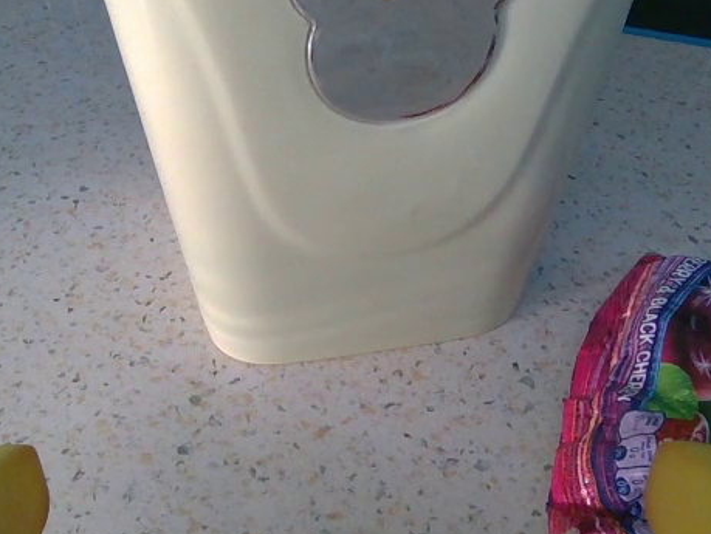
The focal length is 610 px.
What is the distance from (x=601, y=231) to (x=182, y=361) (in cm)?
17.6

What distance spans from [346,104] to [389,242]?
0.05 metres

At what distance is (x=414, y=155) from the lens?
14.8 centimetres

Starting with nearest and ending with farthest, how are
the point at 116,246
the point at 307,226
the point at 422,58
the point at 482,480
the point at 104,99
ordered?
1. the point at 422,58
2. the point at 307,226
3. the point at 482,480
4. the point at 116,246
5. the point at 104,99

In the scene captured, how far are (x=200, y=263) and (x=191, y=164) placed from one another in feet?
0.13

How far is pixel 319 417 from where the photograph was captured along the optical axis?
0.643 ft

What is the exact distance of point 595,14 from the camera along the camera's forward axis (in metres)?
0.13

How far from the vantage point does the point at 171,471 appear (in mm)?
183

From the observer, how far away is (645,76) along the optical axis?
0.34 meters

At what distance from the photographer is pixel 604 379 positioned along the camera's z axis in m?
0.18

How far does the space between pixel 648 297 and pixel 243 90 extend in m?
0.14

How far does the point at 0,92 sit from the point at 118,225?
14.7cm

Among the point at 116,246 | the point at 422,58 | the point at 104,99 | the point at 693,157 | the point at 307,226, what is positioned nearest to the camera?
the point at 422,58

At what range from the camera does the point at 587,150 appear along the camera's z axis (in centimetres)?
29.5

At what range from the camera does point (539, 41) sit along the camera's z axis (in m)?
0.13

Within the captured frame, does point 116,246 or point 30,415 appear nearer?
point 30,415

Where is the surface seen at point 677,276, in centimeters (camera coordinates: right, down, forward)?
(10.0, 0.3, 19.1)

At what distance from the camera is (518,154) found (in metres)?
0.15

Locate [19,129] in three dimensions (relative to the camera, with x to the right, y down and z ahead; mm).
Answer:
(-174, -71, 305)

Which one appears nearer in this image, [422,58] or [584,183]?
[422,58]

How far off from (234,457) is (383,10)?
13.5 centimetres

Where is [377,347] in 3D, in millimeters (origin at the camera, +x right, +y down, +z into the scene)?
(7, 28, 210)
